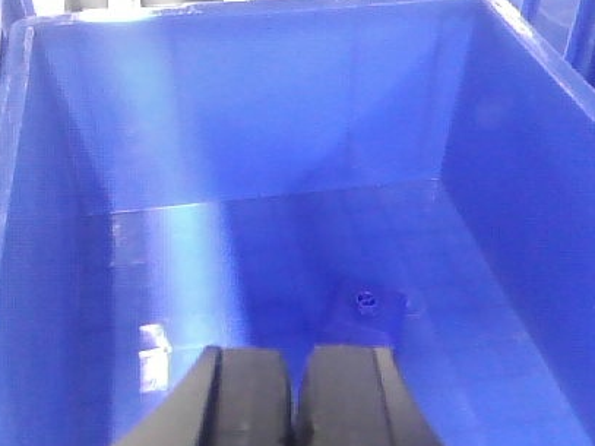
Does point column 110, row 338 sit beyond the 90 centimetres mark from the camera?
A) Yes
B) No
B)
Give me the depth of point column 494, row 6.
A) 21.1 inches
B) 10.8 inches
A)
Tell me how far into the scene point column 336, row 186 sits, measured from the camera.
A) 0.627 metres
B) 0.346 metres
A)
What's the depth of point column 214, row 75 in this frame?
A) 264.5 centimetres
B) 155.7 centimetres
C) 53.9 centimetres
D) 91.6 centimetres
C)
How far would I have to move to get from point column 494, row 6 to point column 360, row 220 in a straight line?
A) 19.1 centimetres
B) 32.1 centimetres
A)
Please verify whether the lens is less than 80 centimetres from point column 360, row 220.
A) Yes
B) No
A)
